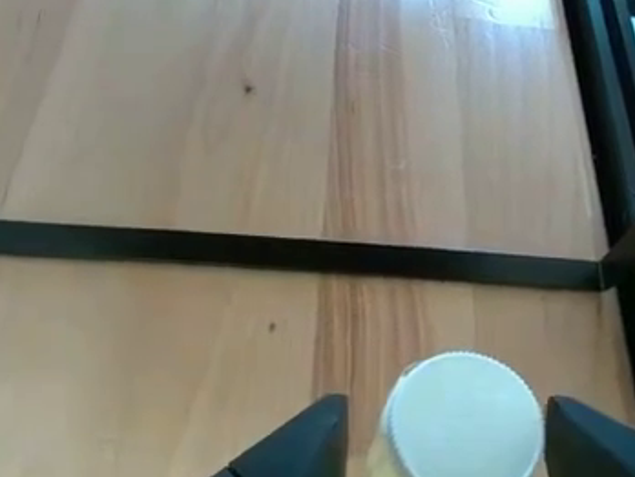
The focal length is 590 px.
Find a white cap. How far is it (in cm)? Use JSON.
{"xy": [462, 413], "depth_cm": 9.6}
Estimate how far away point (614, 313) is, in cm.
19.0
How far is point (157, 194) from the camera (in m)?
0.185
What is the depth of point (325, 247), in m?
0.184
